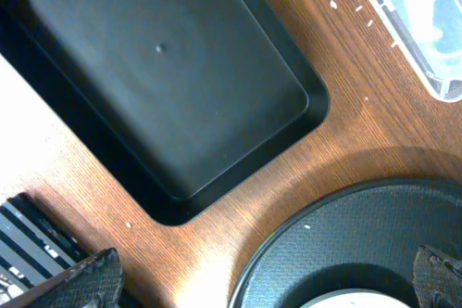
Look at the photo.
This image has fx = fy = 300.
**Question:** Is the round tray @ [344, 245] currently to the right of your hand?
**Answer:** Yes

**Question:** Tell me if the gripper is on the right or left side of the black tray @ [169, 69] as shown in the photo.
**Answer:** Right

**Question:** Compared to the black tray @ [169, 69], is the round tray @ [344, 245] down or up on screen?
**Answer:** Down

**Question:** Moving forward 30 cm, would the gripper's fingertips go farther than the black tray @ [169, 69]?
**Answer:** Yes

